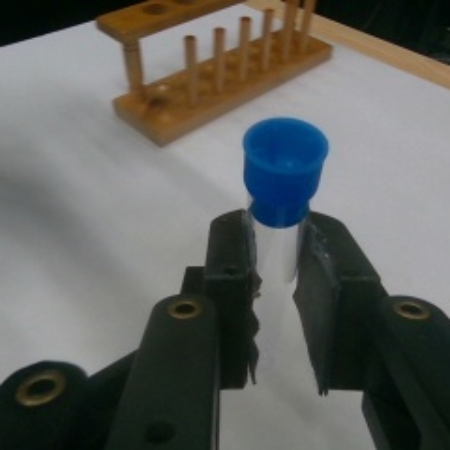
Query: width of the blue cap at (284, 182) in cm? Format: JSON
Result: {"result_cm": 1.3}
